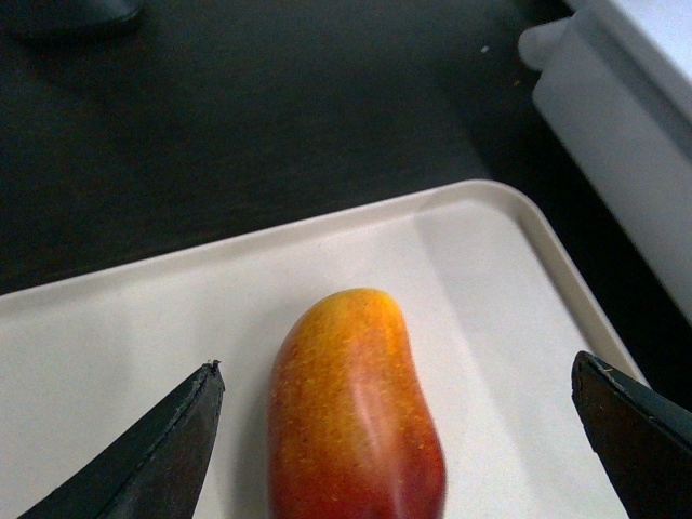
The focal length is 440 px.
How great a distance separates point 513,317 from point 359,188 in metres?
0.112

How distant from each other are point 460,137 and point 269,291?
156 millimetres

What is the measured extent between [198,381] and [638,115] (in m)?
0.223

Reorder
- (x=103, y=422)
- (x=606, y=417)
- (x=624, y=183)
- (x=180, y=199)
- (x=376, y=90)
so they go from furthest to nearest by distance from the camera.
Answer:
(x=376, y=90)
(x=180, y=199)
(x=624, y=183)
(x=103, y=422)
(x=606, y=417)

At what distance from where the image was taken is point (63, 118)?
0.277 m

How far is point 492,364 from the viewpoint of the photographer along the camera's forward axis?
0.209 m

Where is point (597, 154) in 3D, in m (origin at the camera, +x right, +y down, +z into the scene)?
(0.130, -0.063, 0.233)

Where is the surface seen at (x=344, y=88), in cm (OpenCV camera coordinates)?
(-0.8, -12.5, 29.8)

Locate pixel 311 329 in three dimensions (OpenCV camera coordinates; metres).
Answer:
(-0.017, 0.023, 0.165)

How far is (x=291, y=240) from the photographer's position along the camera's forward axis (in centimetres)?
23.3

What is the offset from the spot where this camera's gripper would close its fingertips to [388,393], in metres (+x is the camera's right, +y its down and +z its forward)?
(0.002, 0.020, 0.050)

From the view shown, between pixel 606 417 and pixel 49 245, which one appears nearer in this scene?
pixel 606 417

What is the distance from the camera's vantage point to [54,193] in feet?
0.818

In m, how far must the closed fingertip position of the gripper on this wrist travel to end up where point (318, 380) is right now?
0.056

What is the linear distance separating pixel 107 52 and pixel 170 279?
200 mm

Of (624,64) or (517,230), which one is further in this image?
(517,230)

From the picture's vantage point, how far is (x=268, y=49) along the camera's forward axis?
12.44 inches

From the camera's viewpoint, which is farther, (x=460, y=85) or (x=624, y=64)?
(x=460, y=85)

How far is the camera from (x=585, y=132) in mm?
238

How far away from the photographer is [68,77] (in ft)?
0.968

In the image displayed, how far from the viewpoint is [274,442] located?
5.77 inches

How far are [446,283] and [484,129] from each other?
0.119 m

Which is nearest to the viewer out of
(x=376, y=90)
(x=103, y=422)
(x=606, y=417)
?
(x=606, y=417)

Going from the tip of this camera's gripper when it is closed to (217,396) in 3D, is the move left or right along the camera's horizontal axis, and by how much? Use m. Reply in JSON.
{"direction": "left", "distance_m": 0.040}

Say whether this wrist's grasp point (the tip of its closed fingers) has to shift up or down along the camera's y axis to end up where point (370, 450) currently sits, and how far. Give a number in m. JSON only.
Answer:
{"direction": "down", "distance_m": 0.035}

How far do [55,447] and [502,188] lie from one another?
253 millimetres

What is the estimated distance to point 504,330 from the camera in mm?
217
